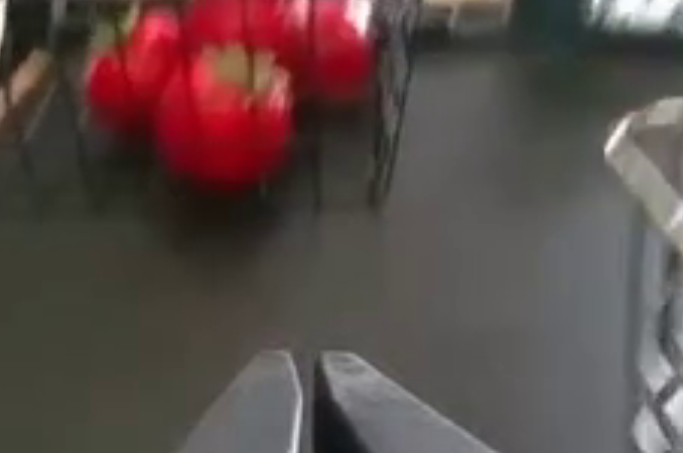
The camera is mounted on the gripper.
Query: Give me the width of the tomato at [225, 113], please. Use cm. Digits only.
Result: 7.1
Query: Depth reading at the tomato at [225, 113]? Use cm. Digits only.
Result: 50.2
